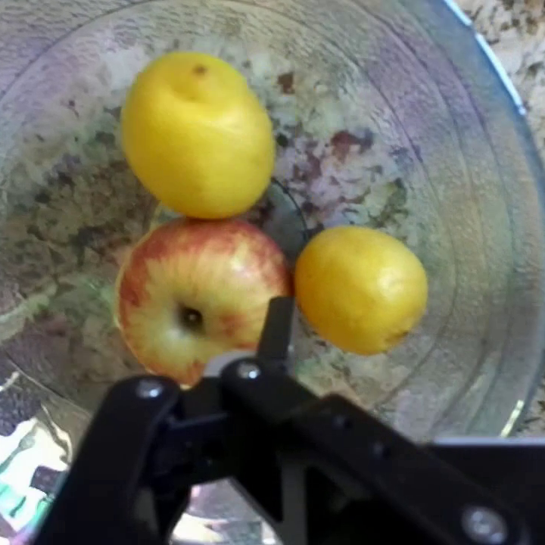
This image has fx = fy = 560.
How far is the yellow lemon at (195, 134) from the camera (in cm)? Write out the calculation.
Physical size ≈ 6.9 cm
Edges: (148, 65), (246, 210)
Apparent size = √((246 - 148)² + (210 - 65)²) = 175 px
Depth = focal length · physical size / apparent size = 560 · 6.9 / 175 = 22.1 cm
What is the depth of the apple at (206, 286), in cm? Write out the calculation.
Physical size ≈ 7.9 cm
Edges: (122, 335), (277, 247)
Apparent size = √((277 - 122)² + (335 - 247)²) = 178 px
Depth = focal length · physical size / apparent size = 560 · 7.9 / 178 = 24.9 cm
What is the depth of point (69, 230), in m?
0.302
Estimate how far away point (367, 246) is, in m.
0.235
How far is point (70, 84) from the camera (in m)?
0.272
